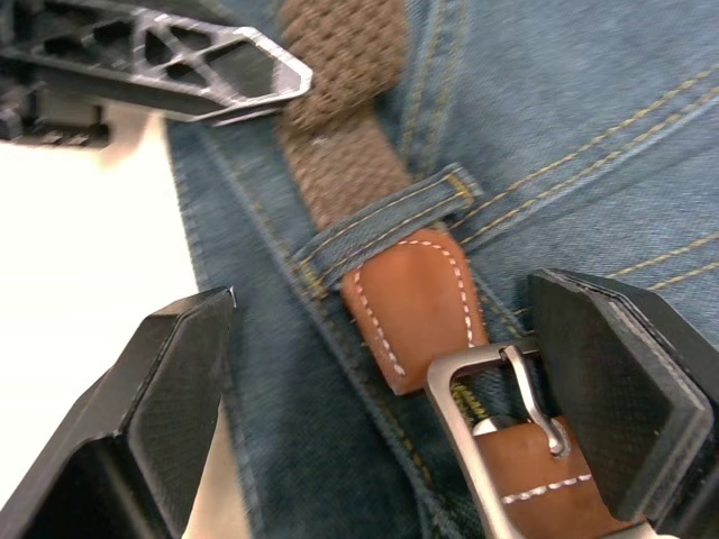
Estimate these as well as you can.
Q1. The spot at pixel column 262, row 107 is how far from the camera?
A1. Looks like 111mm.

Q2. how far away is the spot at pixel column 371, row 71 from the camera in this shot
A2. 115mm or so.

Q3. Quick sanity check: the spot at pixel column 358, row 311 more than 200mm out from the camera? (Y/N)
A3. N.

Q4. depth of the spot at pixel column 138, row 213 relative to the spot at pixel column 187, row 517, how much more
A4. About 72mm further away.

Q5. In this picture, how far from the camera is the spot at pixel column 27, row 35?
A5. It's 105mm away.

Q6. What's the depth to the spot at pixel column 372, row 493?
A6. It's roughly 94mm from the lens.

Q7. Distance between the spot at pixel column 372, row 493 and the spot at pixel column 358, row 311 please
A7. Close to 39mm.

